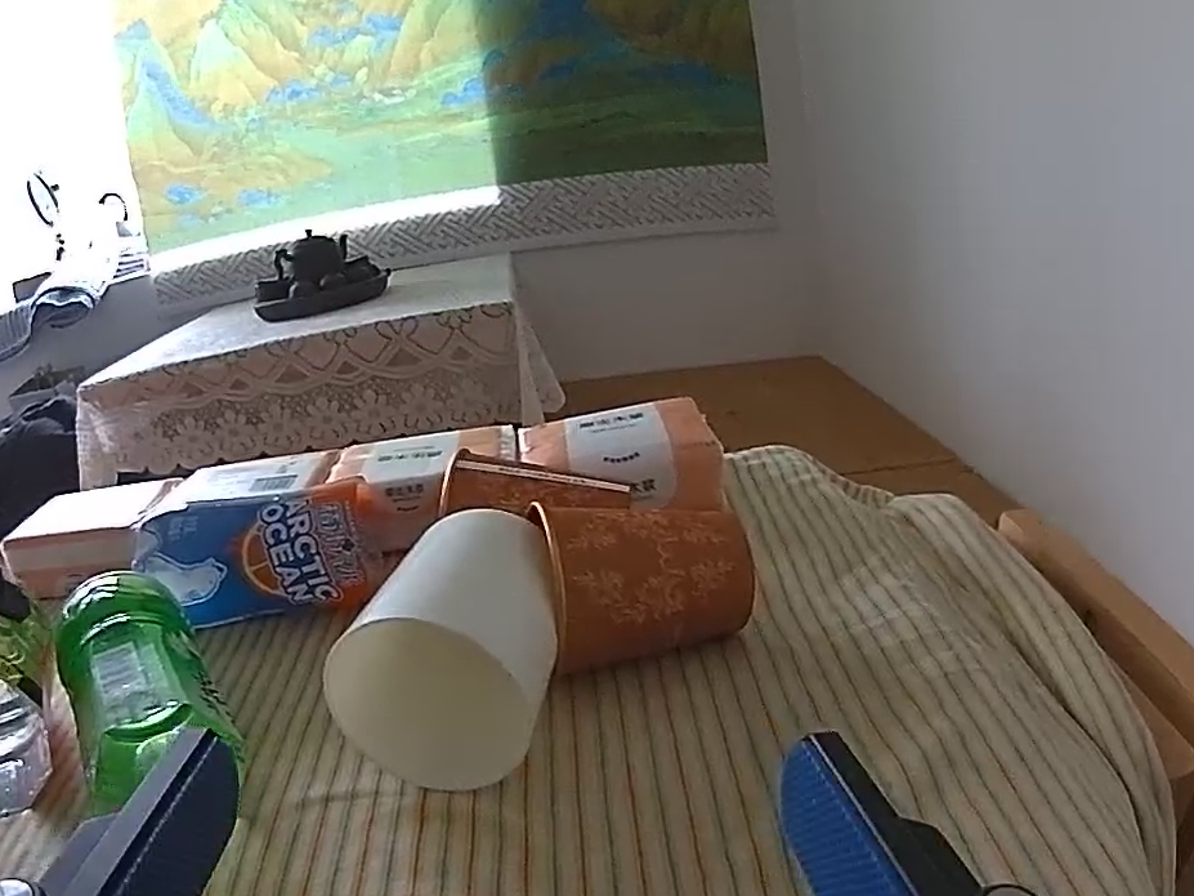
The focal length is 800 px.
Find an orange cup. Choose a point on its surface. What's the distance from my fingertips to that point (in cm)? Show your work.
Where the fingertips would meet: at (513, 740), depth: about 12.9 cm
Orange cup: at (642, 585), depth: about 29.9 cm
Forward = object depth - fingertip depth = 29.9 - 12.9 = 17.0 cm
Right of the fingertips: about 5.0 cm
Down from the fingertips: about -1.2 cm
Straight-line distance = sqrt(forward^2 + right^2 + down^2) = sqrt(17.0^2 + 5.0^2 + (-1.2)^2) = 17.8 cm
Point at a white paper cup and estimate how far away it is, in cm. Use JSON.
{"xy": [441, 673], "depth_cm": 25.2}
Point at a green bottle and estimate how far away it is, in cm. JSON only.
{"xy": [133, 673], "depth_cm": 26.5}
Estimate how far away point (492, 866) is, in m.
0.239
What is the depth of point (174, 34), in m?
1.447
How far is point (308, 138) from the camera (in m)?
1.578
